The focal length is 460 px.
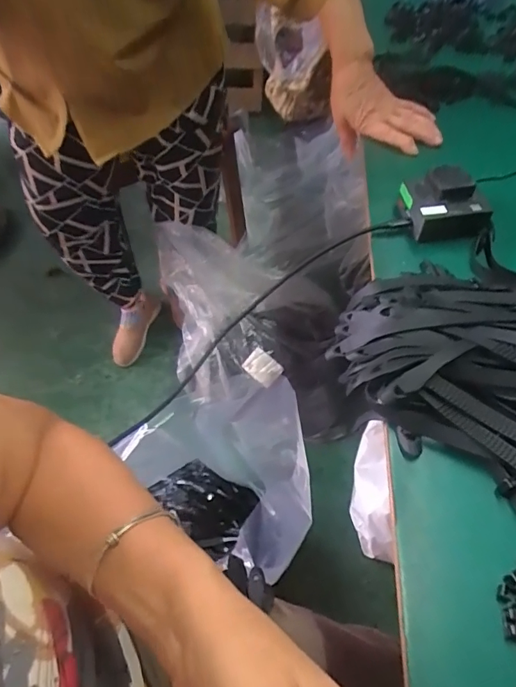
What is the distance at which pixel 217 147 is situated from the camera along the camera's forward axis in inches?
38.92

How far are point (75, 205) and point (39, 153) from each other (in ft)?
0.401

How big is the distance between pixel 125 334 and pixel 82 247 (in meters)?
0.294

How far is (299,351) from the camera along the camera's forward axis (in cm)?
107.5

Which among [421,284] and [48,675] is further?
[421,284]

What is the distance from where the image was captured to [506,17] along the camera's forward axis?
80.1 cm

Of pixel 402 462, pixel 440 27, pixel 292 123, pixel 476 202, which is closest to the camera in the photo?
pixel 402 462

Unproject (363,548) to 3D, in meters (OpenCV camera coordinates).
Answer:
(0.232, 0.448, 0.996)

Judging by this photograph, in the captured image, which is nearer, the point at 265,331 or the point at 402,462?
the point at 402,462

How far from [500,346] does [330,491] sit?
800mm

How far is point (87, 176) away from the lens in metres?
1.007

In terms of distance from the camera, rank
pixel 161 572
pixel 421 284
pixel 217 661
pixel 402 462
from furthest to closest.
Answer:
1. pixel 421 284
2. pixel 402 462
3. pixel 161 572
4. pixel 217 661

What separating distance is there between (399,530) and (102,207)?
987 millimetres

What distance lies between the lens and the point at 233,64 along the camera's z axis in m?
2.129

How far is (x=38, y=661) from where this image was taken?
25.1 cm

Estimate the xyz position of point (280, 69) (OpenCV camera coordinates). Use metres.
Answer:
(0.088, -1.087, 1.807)

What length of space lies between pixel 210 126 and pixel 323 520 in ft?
2.906

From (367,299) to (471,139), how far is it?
0.312 m

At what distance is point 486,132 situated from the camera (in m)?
0.592

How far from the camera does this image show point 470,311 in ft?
1.314

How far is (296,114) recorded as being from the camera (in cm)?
202.8

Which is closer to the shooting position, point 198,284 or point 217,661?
point 217,661

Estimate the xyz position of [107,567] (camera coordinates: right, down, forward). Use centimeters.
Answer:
(-8.3, 12.3, 25.1)
